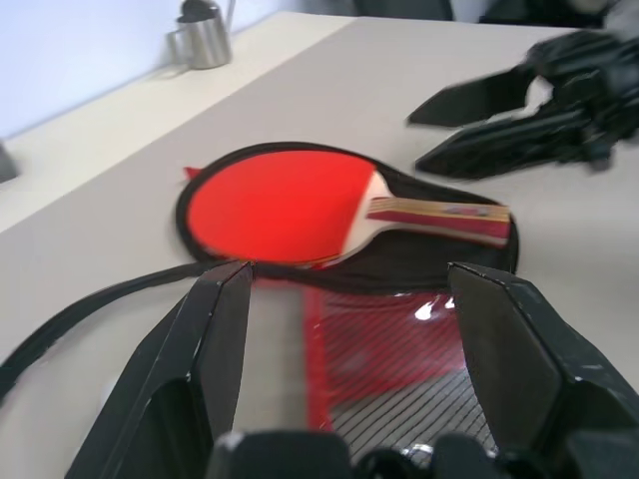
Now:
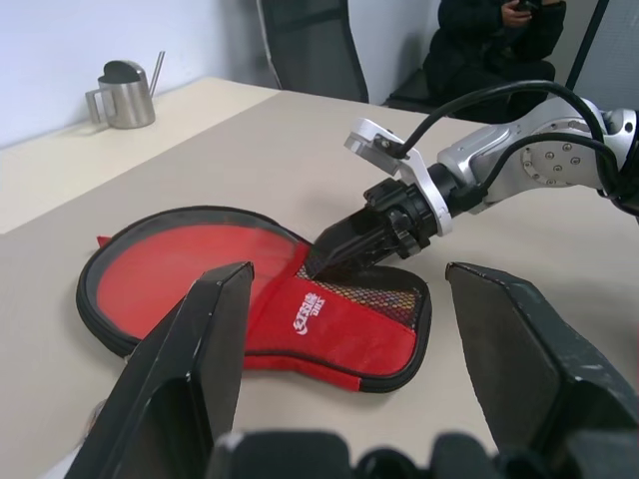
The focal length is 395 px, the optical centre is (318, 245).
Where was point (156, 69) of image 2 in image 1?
[230, 5]
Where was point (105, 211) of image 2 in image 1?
[190, 147]
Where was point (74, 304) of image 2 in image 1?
[168, 232]
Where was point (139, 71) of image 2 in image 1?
[214, 7]
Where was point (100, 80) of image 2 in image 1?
[178, 21]
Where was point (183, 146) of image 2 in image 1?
[260, 82]
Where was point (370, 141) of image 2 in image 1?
moved
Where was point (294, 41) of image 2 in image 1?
out of view
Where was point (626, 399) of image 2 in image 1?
on the gripper
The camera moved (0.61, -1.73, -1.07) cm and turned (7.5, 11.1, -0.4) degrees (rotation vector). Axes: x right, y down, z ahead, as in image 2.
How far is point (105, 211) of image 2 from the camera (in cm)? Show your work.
Match in image 1: (190, 147)
Lens distortion: small
With the camera's turn undone = (190, 147) rotated by (-7.5, -11.1, 0.4) degrees = (104, 193)
Parallax in y = 193 - 211 = -18 px
Pixels from centre = 193 - 245 = -52 px
Depth = (focal length * move down - pixels from centre * move ahead) / parallax = (395 * (-1.73) - (-52) * (-1.07)) / (-18) = (-683.35 - 55.64) / (-18) = -738.99 / (-18) = 41.1 cm
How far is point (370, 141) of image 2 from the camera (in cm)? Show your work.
Match in image 1: it moved, so can't triangulate
Estimated depth ≈ 29.9 cm
